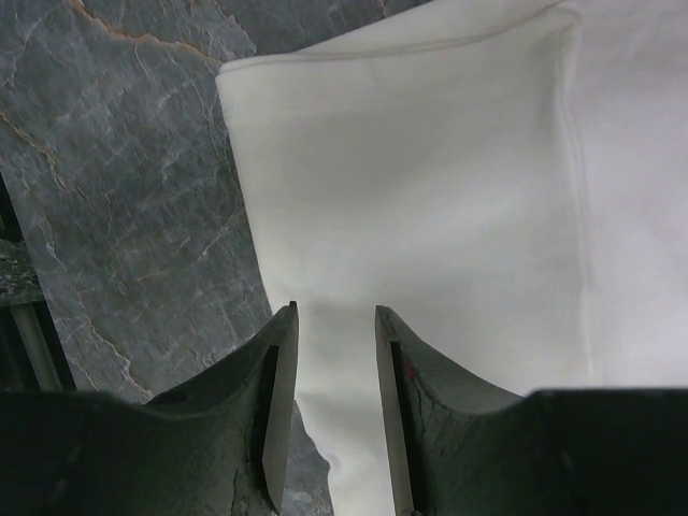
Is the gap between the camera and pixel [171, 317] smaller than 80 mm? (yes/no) no
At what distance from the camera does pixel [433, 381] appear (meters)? The camera is 0.083 m from pixel [433, 381].
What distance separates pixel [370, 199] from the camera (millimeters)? 180 mm.
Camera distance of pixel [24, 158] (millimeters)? It's about 187 mm away.
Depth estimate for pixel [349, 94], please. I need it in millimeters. 177 mm or so.
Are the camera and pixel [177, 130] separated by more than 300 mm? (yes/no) no
